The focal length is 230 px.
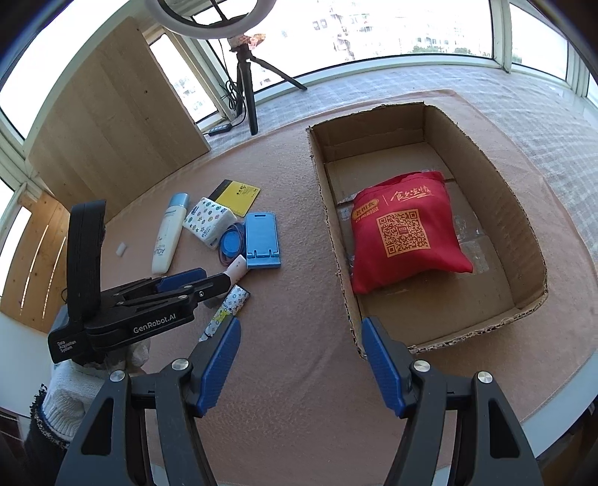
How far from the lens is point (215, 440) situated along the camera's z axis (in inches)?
7.13

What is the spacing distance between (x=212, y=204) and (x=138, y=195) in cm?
37.4

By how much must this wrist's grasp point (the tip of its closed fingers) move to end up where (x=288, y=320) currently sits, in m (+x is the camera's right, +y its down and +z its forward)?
(-0.013, 0.023, 0.091)

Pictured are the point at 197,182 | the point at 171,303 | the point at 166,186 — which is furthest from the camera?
the point at 166,186

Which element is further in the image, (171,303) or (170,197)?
(170,197)

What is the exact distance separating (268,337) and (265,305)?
0.033 metres

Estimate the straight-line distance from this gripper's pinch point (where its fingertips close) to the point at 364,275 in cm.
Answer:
7.4

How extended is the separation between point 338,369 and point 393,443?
89mm

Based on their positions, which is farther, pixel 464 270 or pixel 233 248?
pixel 233 248

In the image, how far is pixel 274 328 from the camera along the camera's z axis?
22.1 cm

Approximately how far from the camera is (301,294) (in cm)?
22.8

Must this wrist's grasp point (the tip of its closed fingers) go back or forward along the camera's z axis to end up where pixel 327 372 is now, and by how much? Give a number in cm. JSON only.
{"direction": "forward", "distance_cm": 5.7}

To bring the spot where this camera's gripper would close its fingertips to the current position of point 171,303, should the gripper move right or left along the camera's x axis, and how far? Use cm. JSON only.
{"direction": "left", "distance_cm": 8.9}

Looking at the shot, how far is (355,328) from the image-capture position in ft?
0.468

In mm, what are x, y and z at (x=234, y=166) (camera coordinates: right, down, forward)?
(-115, -162, 368)

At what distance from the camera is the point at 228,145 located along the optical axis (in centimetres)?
41.7

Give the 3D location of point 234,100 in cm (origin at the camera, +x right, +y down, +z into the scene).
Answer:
(-14.8, -36.0, 41.7)

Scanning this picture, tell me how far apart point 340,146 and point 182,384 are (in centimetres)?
29.3

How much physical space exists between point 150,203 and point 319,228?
1.367ft

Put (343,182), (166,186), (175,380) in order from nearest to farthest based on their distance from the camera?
(175,380) < (343,182) < (166,186)

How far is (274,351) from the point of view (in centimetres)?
21.0

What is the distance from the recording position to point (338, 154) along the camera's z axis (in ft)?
0.912

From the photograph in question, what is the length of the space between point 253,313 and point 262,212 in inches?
4.82

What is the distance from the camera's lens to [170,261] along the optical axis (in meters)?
0.306

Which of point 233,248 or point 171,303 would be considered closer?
point 171,303

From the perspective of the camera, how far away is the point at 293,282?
236 mm

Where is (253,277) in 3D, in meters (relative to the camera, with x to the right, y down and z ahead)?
(-0.053, 0.020, 0.255)
